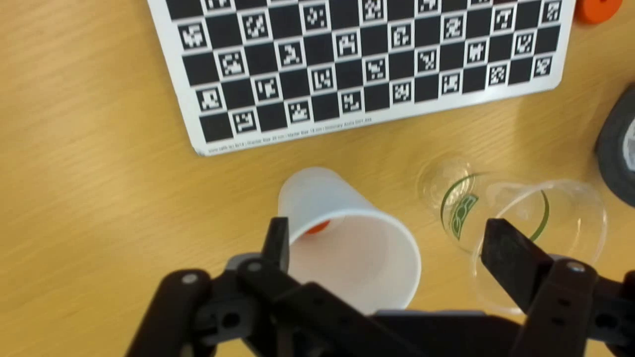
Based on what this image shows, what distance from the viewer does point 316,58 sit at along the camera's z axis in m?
0.252

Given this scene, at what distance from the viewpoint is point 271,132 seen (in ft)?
0.882

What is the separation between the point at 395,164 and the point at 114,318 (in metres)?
0.273

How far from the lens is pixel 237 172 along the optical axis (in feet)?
0.931

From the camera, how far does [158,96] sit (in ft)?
0.827

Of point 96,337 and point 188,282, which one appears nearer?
point 188,282

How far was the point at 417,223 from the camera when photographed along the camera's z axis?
33.7cm

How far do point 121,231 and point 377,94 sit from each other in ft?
0.733

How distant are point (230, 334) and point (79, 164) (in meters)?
0.211

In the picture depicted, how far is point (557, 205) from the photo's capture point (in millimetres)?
257

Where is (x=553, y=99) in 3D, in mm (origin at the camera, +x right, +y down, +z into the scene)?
(203, -71, 315)

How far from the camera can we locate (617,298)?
0.109 metres

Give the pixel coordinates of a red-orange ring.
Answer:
(318, 228)

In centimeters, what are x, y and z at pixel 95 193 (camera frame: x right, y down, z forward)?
(-16.5, 0.9, 26.8)

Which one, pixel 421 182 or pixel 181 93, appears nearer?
pixel 181 93

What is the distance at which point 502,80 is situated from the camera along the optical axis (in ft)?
0.951

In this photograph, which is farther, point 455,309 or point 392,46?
point 455,309

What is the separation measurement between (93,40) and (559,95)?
36.2 cm
